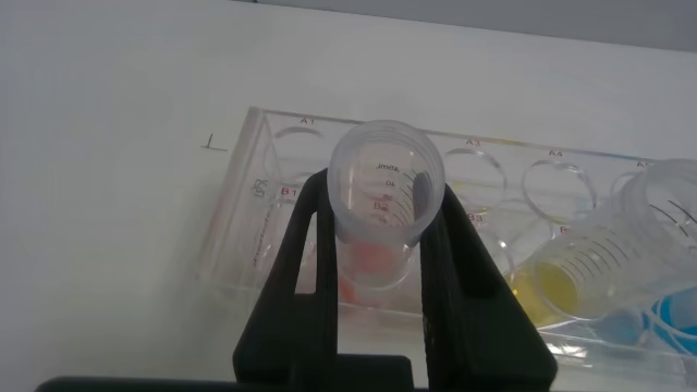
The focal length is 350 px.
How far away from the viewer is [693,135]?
24.9 centimetres

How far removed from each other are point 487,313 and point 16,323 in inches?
9.06

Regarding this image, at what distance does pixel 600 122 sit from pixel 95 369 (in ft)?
1.14

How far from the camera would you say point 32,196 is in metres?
0.21

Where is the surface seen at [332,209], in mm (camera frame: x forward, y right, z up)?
(97, -4, -3)

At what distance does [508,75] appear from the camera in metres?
0.28

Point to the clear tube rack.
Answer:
[245,218]

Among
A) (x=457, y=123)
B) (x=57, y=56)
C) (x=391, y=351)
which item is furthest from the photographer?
(x=57, y=56)

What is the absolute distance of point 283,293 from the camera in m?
0.08

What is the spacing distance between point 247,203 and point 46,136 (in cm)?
15.1

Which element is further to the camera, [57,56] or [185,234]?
[57,56]

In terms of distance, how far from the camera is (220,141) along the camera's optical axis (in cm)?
23.6

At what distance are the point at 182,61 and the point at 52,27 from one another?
0.395ft

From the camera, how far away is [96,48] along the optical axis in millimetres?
276

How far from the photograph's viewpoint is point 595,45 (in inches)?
11.51

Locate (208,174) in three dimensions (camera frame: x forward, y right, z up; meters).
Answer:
(0.223, -0.087, 0.016)

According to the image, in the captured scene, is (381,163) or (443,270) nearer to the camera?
(443,270)

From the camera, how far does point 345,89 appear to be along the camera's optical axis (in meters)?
0.26
